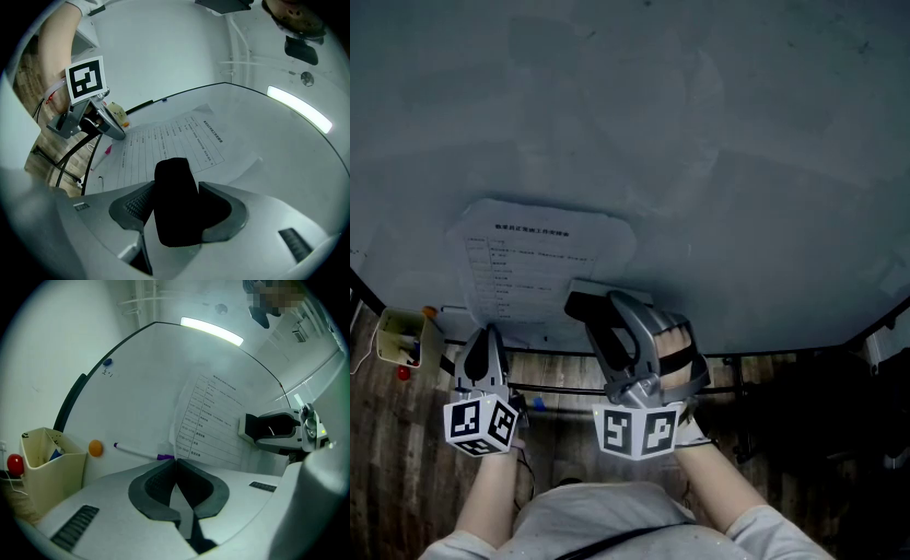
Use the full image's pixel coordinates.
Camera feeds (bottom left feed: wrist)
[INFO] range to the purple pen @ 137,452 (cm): 12
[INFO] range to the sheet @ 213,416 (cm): 16
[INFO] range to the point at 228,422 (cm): 16
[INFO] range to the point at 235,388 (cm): 20
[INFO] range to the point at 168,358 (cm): 20
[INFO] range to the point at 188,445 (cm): 14
